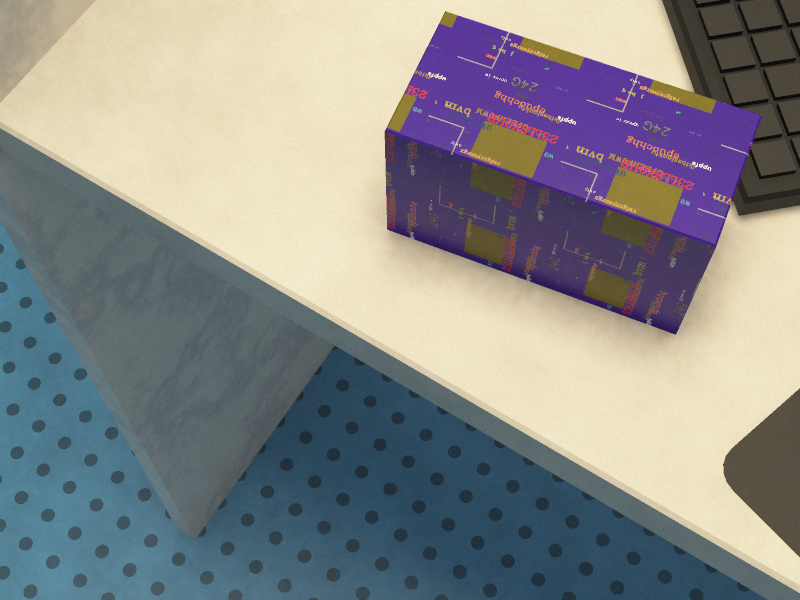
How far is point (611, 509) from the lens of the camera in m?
1.206

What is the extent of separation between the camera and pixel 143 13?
61.0 centimetres

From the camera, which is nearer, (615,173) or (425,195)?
(615,173)

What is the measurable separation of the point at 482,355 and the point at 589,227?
0.077 meters

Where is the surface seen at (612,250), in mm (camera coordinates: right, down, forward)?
(83, -19, 496)

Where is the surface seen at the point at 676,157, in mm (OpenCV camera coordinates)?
(104, -54, 481)

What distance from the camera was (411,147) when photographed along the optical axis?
0.490 meters

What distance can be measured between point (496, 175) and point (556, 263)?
58mm

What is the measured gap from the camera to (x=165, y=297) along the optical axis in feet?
2.820

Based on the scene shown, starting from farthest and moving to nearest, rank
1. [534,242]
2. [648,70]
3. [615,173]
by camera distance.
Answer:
[648,70] > [534,242] > [615,173]

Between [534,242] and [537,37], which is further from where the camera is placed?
[537,37]

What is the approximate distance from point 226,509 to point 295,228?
27.52 inches

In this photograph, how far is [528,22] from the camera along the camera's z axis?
23.90 inches

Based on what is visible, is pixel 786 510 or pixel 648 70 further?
pixel 648 70

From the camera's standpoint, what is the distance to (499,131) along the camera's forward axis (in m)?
0.486

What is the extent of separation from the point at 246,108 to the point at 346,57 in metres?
0.054

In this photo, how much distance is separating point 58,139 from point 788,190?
0.325 meters

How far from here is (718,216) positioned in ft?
1.541

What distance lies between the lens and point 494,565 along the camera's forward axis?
3.879ft

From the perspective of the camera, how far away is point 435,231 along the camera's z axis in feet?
1.772

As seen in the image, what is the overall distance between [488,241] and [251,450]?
72.3cm

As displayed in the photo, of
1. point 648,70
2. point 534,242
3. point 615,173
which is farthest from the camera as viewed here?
point 648,70

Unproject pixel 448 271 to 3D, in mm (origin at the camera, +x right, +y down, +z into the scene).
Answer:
(21, -12, 548)
